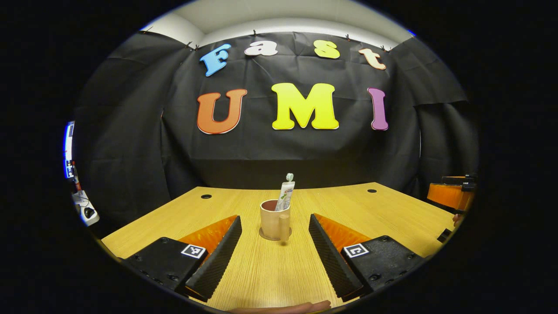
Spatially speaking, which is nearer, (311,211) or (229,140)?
(311,211)

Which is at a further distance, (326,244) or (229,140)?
(229,140)

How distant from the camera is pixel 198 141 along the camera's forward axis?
686 mm

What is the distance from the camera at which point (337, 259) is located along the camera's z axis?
6.2cm

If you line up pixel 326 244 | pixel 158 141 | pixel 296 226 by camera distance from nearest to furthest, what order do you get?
pixel 326 244, pixel 296 226, pixel 158 141

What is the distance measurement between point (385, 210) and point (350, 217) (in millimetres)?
170

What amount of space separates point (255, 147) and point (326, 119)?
0.421 metres

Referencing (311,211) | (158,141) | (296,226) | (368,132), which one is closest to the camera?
(296,226)

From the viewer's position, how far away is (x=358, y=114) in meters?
0.692

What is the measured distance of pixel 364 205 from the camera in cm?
46.9

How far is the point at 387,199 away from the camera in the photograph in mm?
489

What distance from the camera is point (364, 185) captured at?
0.734 m

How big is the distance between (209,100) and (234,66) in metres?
0.306

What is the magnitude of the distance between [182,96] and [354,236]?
0.970m

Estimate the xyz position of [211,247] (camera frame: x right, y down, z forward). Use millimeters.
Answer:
(-51, 76, 79)

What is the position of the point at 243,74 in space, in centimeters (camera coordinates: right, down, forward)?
(-20.6, -58.7, 66.6)

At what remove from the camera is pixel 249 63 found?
65.9 cm

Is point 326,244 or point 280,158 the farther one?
point 280,158

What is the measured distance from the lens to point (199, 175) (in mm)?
720

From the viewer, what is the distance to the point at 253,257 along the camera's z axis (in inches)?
9.14

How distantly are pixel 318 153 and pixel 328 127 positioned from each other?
0.177 m

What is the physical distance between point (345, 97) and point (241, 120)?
0.631m

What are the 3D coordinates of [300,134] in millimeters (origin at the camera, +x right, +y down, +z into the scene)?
(118, -158, 705)
